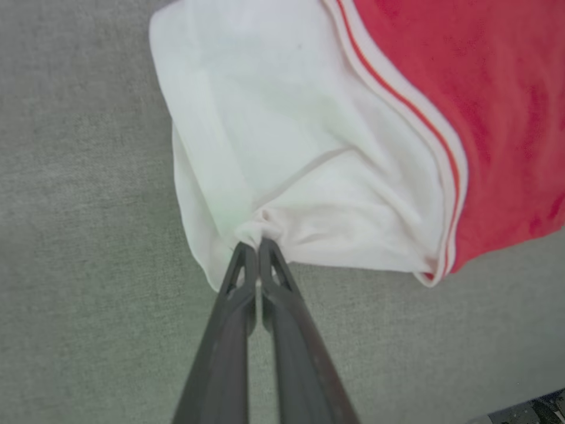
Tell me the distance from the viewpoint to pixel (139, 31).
131 millimeters
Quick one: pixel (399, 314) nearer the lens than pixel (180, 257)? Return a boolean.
false
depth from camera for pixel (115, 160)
131 millimeters
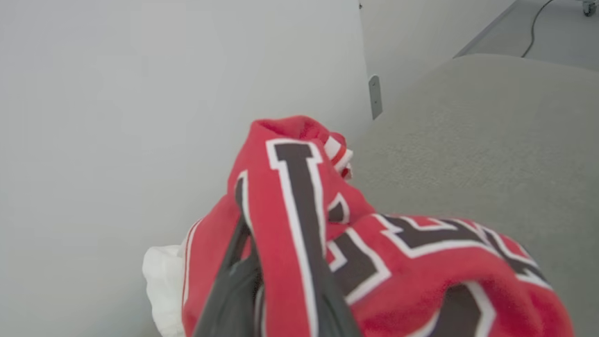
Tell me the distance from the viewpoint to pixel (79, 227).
453 millimeters
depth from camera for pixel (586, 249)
385 millimeters
